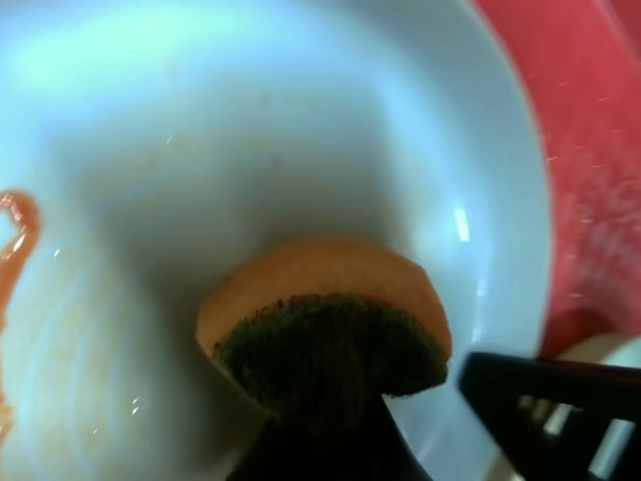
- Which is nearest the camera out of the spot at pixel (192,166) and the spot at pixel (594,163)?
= spot at pixel (192,166)
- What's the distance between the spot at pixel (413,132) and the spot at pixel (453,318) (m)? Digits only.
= 0.066
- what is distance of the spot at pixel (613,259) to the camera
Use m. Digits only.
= 0.205
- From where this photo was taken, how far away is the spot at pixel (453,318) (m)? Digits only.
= 0.145
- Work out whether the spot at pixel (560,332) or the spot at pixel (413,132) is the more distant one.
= spot at pixel (560,332)
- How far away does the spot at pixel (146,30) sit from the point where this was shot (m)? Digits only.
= 0.077
